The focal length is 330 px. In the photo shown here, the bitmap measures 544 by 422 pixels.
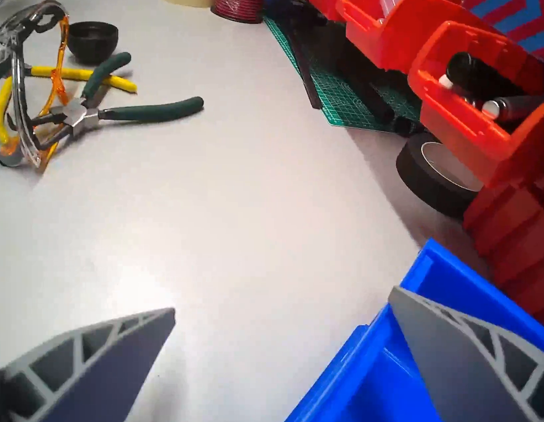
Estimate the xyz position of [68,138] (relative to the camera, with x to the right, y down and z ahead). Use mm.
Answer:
(-160, -57, 244)

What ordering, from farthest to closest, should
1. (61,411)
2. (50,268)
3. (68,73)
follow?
(68,73) → (50,268) → (61,411)

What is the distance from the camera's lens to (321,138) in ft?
1.097

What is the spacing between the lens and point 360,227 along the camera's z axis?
9.92 inches

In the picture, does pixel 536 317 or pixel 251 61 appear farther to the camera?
pixel 251 61

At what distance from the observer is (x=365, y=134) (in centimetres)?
36.7

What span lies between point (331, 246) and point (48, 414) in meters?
0.197

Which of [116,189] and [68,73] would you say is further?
[68,73]

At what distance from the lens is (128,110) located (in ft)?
0.872

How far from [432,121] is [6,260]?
11.07 inches

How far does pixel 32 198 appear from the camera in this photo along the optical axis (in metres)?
0.196

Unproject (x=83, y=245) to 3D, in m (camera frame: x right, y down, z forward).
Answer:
(-0.111, 0.020, 0.183)

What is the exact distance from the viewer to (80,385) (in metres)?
0.063

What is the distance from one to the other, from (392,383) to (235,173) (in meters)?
0.185

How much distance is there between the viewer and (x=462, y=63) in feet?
0.591

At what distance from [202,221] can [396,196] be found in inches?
7.12

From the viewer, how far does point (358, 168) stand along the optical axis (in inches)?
12.25

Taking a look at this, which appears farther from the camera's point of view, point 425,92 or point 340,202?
point 340,202

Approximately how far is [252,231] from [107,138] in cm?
14.3

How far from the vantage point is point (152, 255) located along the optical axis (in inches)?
7.48

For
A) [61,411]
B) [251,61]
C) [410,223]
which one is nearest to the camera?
[61,411]

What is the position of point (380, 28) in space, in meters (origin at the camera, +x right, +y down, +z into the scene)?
(0.089, -0.152, 0.257)

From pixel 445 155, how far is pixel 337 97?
0.157m
